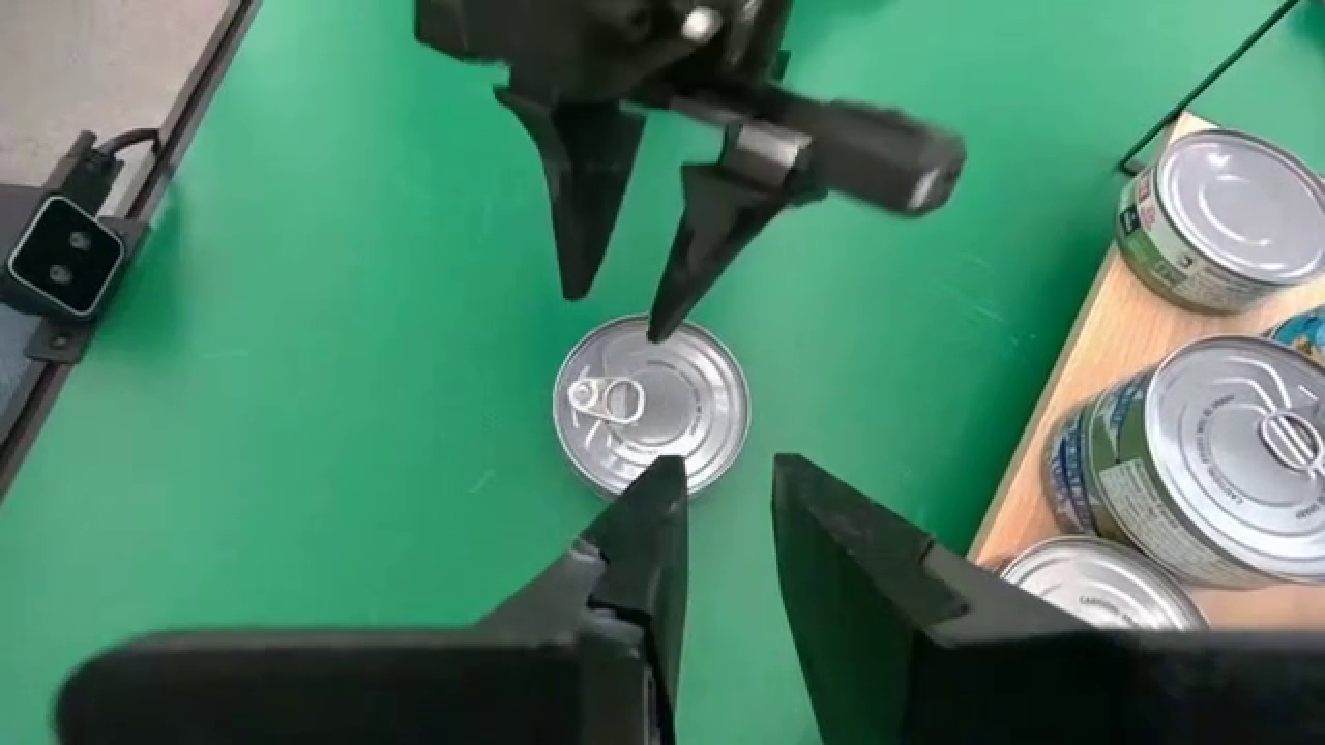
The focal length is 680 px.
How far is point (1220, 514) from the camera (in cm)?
22.0
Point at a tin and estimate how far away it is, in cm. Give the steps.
Position in the image: (653, 404)
Endpoints: (553, 407), (750, 402)
Size in the image = sqrt((750 - 553)^2 + (407 - 402)^2) = 197 px
Actual size ≈ 8.4 cm
Depth = focal length * actual size / size in the image = 680 * 8.4 / 197 = 29.0 cm
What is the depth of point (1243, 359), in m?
0.242
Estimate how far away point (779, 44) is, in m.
0.203
